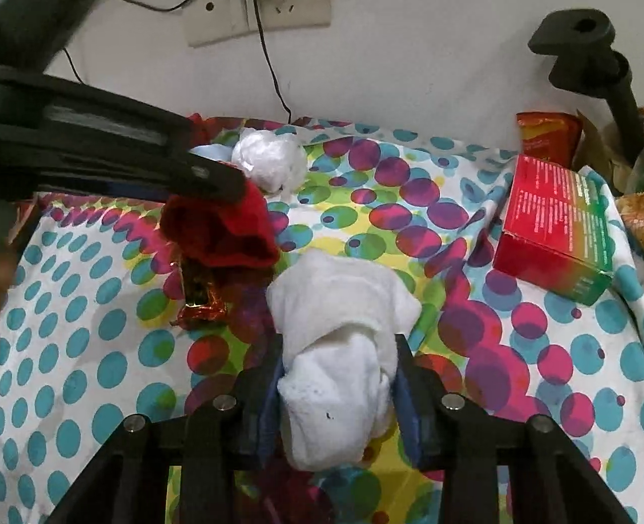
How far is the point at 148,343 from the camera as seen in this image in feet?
0.506

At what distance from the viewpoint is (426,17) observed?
200mm

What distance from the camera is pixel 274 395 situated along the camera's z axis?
8.6cm

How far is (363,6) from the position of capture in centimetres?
21.0

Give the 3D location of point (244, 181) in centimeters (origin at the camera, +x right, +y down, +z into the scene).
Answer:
(-4.0, -4.1, 15.2)

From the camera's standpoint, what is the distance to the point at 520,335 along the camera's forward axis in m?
0.132

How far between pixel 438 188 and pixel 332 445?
19.3 cm

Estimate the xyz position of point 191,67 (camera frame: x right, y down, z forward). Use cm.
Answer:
(-16.2, -23.5, 29.8)

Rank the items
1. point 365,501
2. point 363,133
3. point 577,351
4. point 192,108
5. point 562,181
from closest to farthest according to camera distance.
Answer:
1. point 365,501
2. point 577,351
3. point 562,181
4. point 363,133
5. point 192,108

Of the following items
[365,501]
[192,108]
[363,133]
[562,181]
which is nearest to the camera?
[365,501]

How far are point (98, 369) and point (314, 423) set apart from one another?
0.147m

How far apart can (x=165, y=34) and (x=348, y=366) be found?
409 millimetres

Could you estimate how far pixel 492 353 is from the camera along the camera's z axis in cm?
12.8

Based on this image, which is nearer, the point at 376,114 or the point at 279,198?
the point at 279,198

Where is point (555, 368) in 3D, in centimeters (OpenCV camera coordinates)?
(11.6, 5.3, 11.5)

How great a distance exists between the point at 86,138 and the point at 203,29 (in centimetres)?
30.4

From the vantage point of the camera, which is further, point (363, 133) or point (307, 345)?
point (363, 133)

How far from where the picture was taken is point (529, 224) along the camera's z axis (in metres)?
0.145

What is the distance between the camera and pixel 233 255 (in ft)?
0.536

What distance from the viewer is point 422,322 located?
0.138 metres

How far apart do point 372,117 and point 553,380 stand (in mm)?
282

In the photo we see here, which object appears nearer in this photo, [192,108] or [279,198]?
[279,198]

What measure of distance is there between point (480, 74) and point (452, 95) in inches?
1.46
